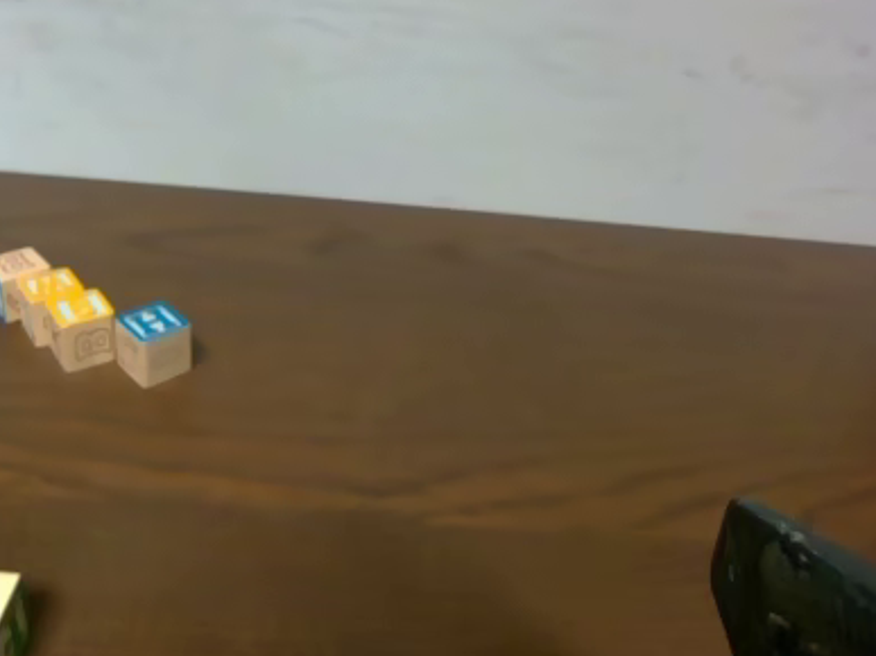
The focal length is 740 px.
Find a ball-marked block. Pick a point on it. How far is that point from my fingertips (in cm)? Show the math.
Where the fingertips would meet: at (333, 567), depth ≈ 9.5 cm
Ball-marked block: at (152, 326), depth ≈ 37.9 cm
Ahead = object depth − fingertip depth = 37.9 − 9.5 = 28.4 cm
Right of the fingertips ≈ -9.4 cm
Down from the fingertips ≈ -2.0 cm
Straight-line distance = √(ahead² + right² + down²) = √(28.4² + (-9.4)² + (-2.0)²) = 30.0 cm
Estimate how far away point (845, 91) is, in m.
0.572
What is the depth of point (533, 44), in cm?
55.6
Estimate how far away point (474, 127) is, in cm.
58.8
